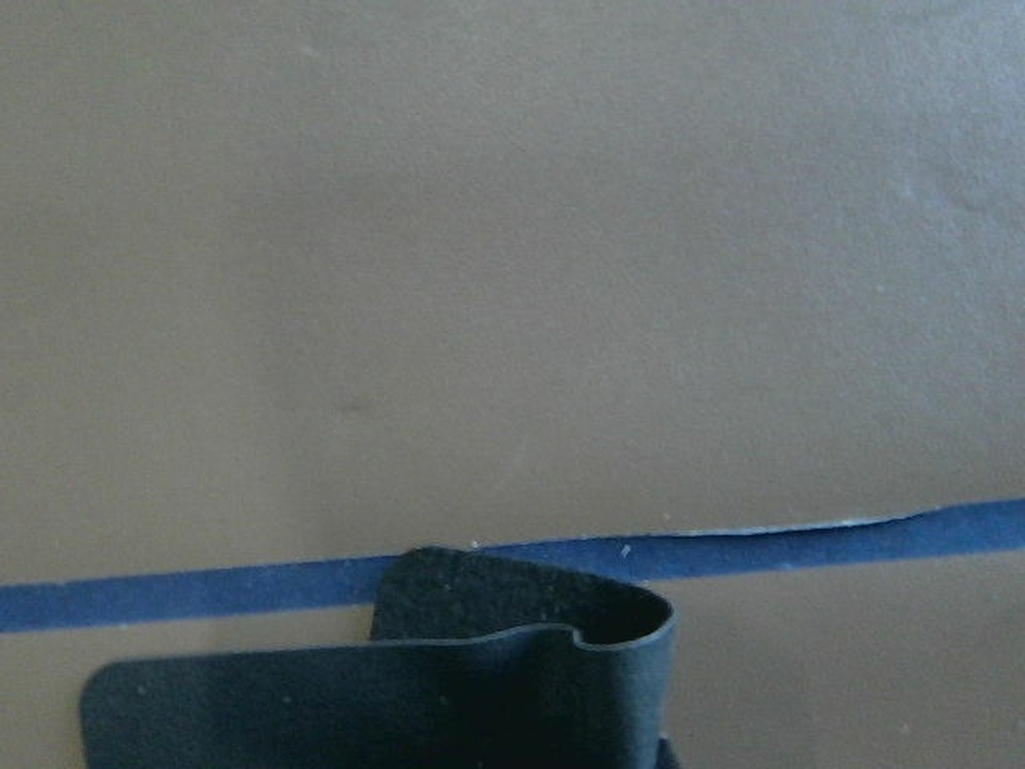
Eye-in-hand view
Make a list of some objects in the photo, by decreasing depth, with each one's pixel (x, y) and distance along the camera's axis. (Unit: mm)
blue tape strip: [998, 526], 153 mm
dark folded cloth: [470, 660], 138 mm

